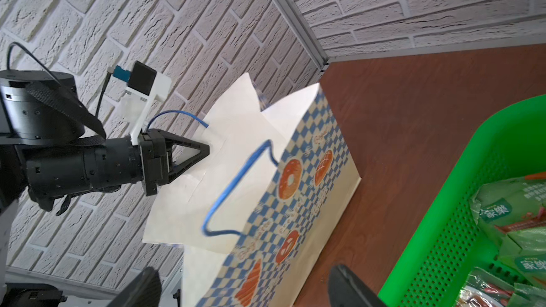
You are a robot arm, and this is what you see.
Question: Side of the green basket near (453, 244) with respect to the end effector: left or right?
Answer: right

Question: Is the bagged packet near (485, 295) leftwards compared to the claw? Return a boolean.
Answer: false

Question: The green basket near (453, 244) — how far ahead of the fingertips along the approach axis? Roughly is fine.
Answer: 0.13m

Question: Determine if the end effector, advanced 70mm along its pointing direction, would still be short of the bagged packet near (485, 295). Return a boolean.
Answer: true

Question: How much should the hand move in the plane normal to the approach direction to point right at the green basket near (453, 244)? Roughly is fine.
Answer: 0.25m right / 0.11m down

